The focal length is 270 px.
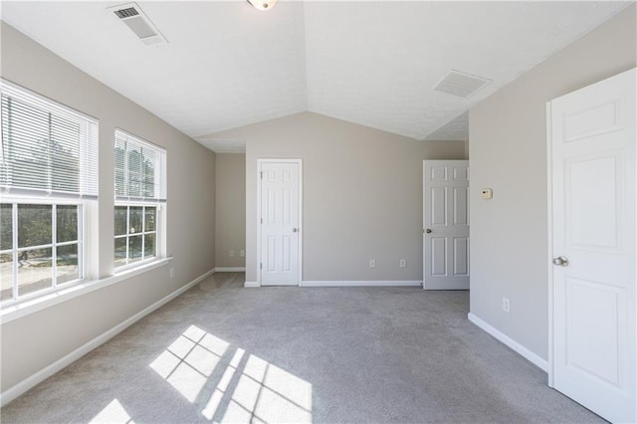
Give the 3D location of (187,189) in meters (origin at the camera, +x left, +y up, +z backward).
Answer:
(2.05, 0.35, -4.23)

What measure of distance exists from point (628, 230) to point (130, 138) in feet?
13.5

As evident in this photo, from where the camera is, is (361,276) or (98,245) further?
(361,276)

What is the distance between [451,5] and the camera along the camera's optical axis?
71.7 inches

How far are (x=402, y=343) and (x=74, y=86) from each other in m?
3.55

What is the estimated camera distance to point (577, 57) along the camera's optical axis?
6.20 feet

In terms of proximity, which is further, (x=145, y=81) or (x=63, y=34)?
(x=145, y=81)

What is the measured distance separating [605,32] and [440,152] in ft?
9.31

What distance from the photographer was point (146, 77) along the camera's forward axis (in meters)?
2.55

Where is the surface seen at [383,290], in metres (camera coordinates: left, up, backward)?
(-1.02, -1.23, -4.24)

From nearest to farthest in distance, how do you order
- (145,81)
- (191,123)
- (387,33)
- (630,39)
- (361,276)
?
1. (630,39)
2. (387,33)
3. (145,81)
4. (191,123)
5. (361,276)

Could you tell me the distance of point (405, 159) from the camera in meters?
4.53

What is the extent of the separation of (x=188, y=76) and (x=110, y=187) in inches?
52.0

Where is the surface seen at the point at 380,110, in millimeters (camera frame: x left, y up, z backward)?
(-855, 1388, -3717)

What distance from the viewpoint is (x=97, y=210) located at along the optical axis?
7.99ft

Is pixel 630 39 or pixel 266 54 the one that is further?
pixel 266 54

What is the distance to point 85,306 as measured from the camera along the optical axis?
226 cm

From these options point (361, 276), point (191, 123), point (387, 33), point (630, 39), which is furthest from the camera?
point (361, 276)

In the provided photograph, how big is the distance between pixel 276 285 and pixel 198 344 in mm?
2025

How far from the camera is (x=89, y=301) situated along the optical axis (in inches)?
90.9

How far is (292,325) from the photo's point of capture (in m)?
2.89

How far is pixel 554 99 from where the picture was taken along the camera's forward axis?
192cm

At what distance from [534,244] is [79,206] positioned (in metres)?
3.89
